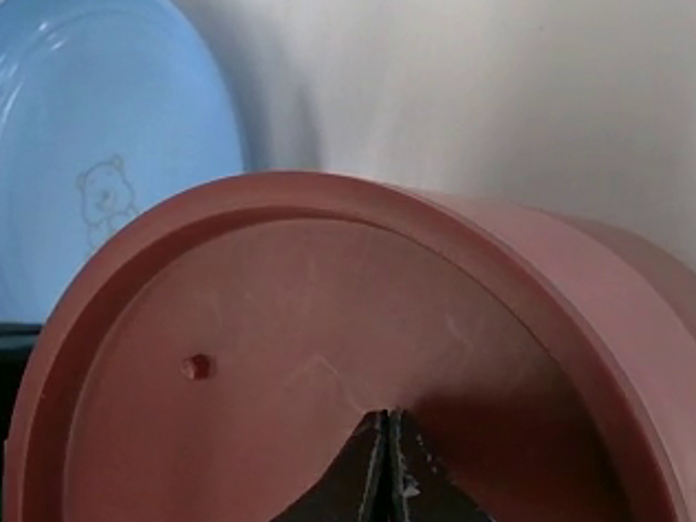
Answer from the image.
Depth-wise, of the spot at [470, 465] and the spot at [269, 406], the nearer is the spot at [470, 465].
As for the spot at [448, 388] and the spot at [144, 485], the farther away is the spot at [144, 485].
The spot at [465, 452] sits 141 mm from the camera.
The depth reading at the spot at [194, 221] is 160 mm.
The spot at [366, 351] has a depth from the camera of 151 mm.
